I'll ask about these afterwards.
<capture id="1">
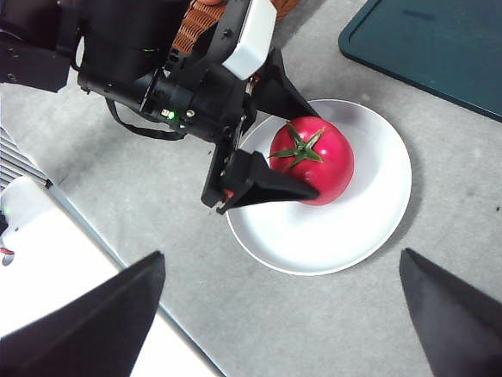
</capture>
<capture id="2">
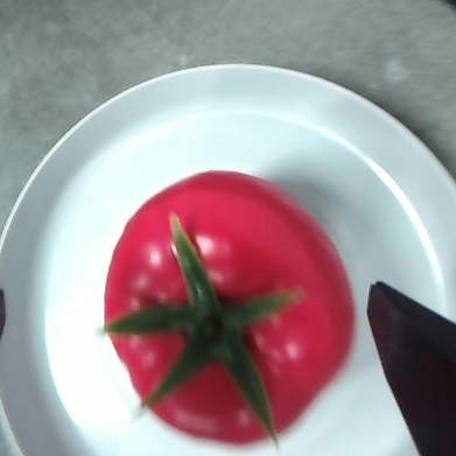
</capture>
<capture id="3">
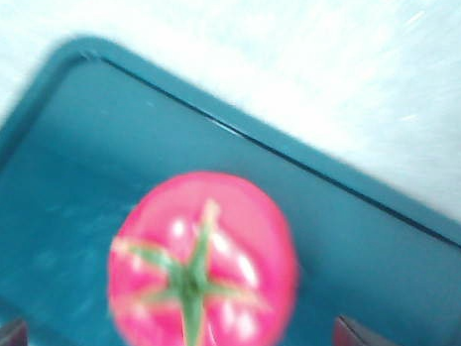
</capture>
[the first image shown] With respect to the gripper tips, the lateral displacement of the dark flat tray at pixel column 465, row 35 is 19 centimetres to the right.
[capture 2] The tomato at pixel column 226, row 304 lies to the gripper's right.
